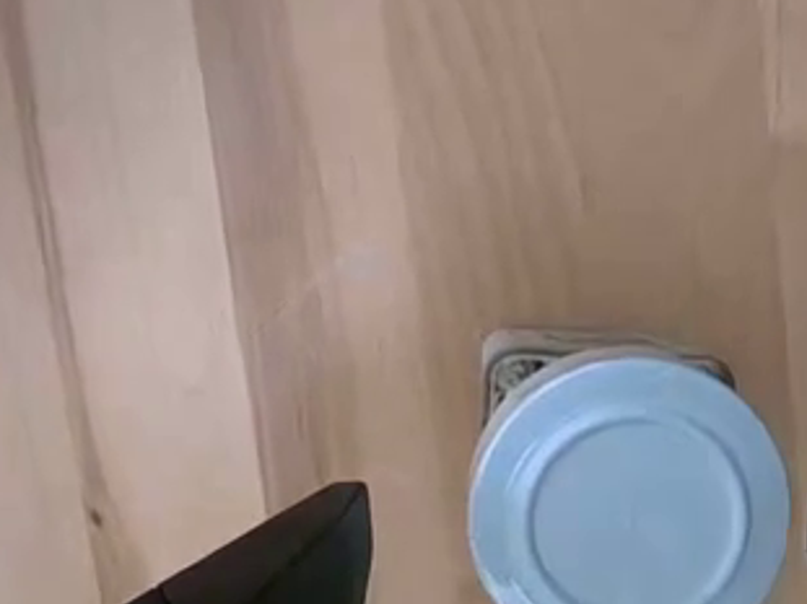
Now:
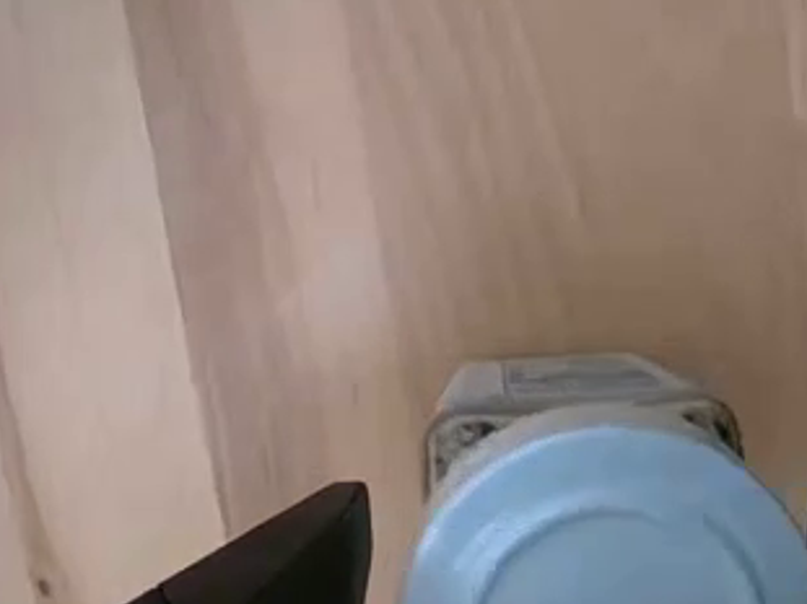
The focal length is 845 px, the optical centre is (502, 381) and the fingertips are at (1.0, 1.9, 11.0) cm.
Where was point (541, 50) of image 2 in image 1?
[554, 62]
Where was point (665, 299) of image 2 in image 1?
[658, 282]
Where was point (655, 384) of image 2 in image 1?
[660, 346]
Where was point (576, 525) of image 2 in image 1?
[607, 430]
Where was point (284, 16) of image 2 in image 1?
[330, 17]
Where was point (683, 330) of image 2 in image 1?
[674, 309]
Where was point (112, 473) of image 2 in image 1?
[163, 419]
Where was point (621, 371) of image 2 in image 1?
[628, 338]
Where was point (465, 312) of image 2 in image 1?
[481, 288]
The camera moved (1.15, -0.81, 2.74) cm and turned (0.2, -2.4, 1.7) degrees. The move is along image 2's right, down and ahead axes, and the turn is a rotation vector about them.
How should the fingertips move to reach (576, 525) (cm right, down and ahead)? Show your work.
In image 1: (607, 430)
Lens distortion: small
With the camera's turn undone = (607, 430) rotated by (-0.2, 2.4, -1.7) degrees = (645, 430)
Parallax in y = 430 - 525 = -95 px
Pixels from centre = 430 - 381 = 49 px
Depth = (focal length · move down - pixels from centre · move ahead) / parallax = (845 · (-0.81) - 49 · 2.74) / (-95) = (-684.45 - 134.26) / (-95) = -818.71 / (-95) = 8.6 cm
Right of the camera = (x - centre x) · depth / focal length = (576 - 502) · 8.6 / 845 = 0.8 cm
Down from the camera = (y - centre y) · depth / focal length = (525 - 381) · 8.6 / 845 = 1.5 cm
Offset = (right, down, depth) - fingertips = (0.8, 1.5, 8.6) - (1.0, 1.9, 11.0) = (-0.2, -0.4, -2.4) cm
Between the fingers? maybe
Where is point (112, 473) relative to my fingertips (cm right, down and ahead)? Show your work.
In image 1: (163, 419)
Lens distortion: small
With the camera's turn undone = (163, 419) rotated by (-0.2, 2.4, -1.7) degrees = (205, 431)
Parallax in x = 205 - 112 = 93 px
Pixels from centre = 205 - 502 = -297 px
Depth = (focal length · move right - pixels from centre · move ahead) / parallax = (845 · 1.15 - (-297) · 2.74) / 93 = (971.75 - (-813.78)) / 93 = 1785.53 / 93 = 19.2 cm
Right of the camera = (x - centre x) · depth / focal length = (112 - 502) · 19.2 / 845 = -8.9 cm
Down from the camera = (y - centre y) · depth / focal length = (473 - 381) · 19.2 / 845 = 2.1 cm
Offset = (right, down, depth) - fingertips = (-8.9, 2.1, 19.2) - (1.0, 1.9, 11.0) = (-9.9, 0.2, 8.2) cm
Between the fingers? no
